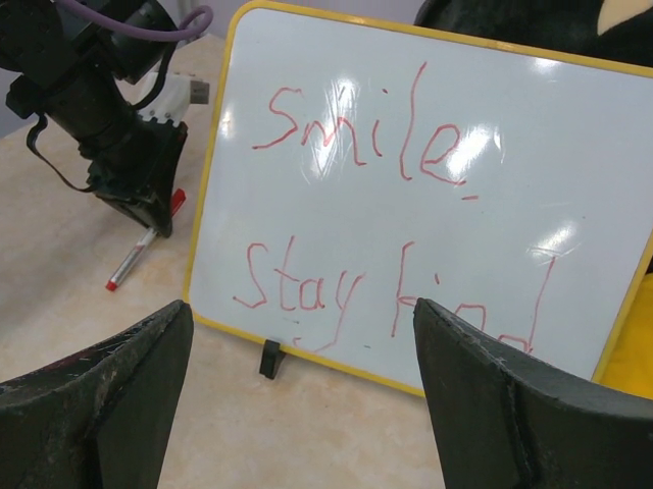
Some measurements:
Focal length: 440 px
How far from the camera would you say point <80, 357> is?
a. 0.093 m
b. 0.245 m
c. 0.057 m
d. 0.151 m
a
Compute the depth difference, point <4, 216> minus the whiteboard located at <454, 194>.
a. 0.268 m
b. 0.117 m
c. 0.177 m
d. 0.406 m
c
So which is further, point <167, 46> or point <107, 406>?
a. point <167, 46>
b. point <107, 406>
a
